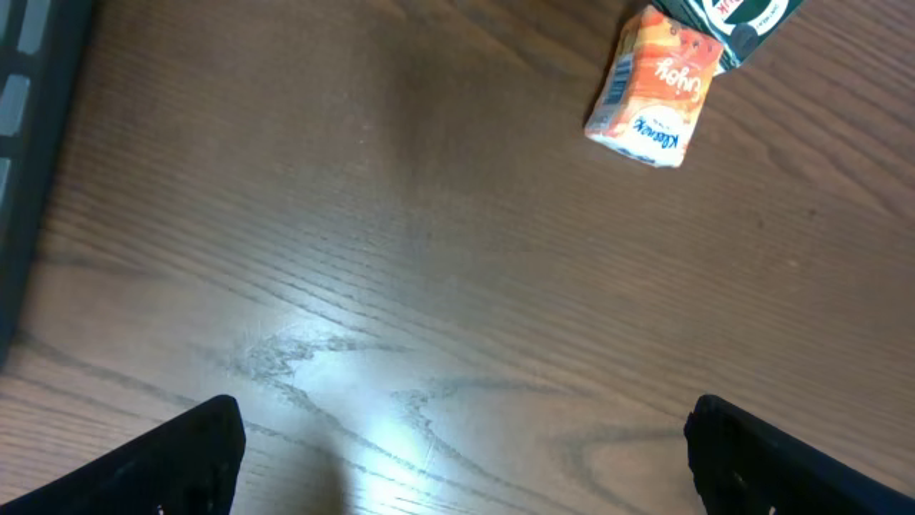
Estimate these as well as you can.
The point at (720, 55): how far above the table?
about 1 inch
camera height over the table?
about 11 inches
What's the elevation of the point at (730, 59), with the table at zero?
about 1 inch
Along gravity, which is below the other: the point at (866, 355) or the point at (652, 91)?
the point at (866, 355)
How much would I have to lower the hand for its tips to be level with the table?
about 7 inches
